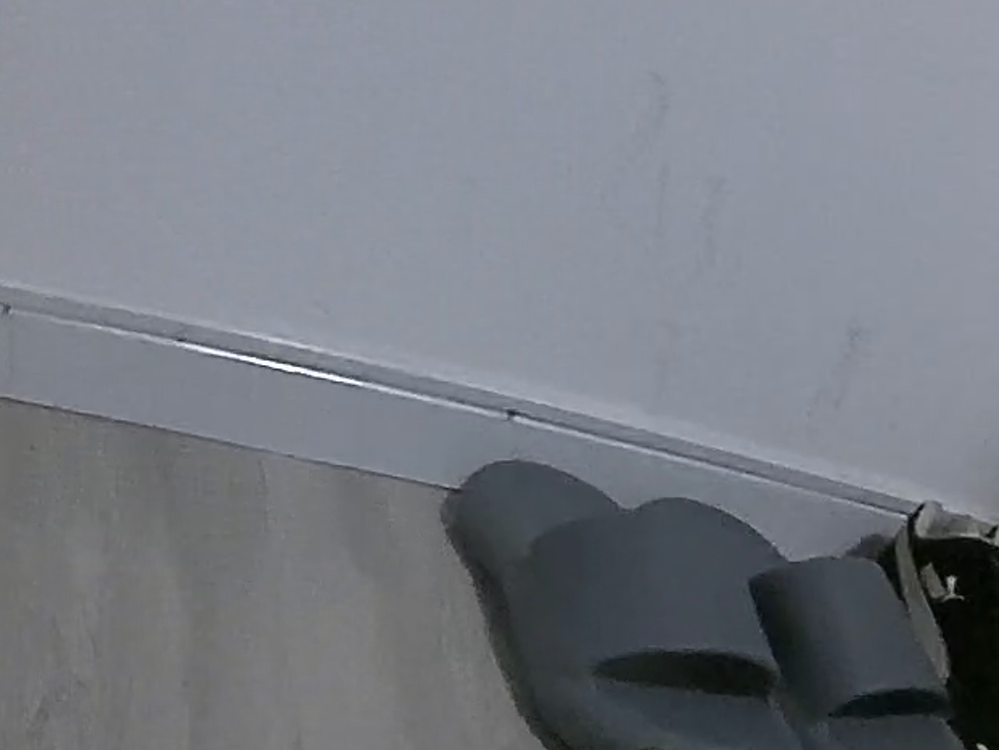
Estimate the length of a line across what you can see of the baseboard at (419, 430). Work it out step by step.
Actual size ≈ 5.6 cm
Endpoints: (410, 478), (430, 380)
Apparent size = √((430 − 410)² + (478 − 380)²) = 100 px
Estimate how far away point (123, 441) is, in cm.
59.5
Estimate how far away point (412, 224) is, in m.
0.610
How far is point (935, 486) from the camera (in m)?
0.776
